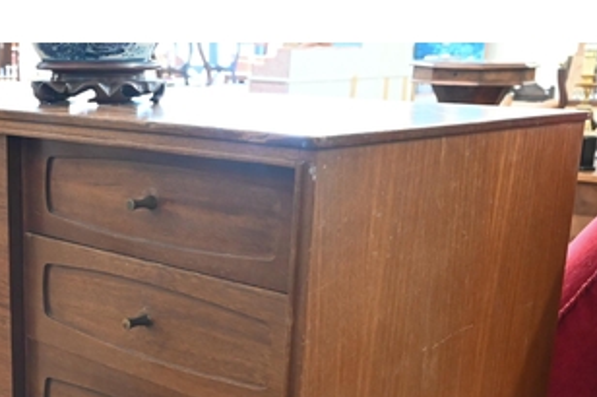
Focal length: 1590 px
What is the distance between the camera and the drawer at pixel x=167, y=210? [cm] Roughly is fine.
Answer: Roughly 192 centimetres from the viewpoint.
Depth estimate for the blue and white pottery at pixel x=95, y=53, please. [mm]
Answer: Around 2190 millimetres.
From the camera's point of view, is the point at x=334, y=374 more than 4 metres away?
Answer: Nope.
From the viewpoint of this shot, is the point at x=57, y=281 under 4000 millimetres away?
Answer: Yep.
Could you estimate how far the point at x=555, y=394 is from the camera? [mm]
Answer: 2195 millimetres or so.
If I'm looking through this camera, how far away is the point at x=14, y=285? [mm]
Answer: About 2168 millimetres.
